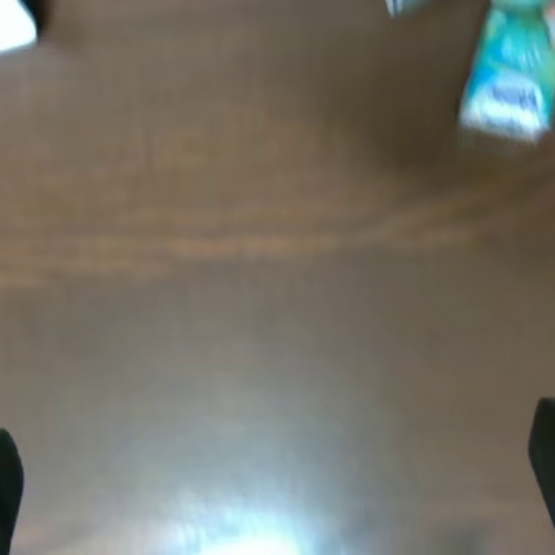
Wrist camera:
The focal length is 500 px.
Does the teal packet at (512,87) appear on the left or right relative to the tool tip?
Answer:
Right.
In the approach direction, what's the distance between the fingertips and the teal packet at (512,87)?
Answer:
0.271m.
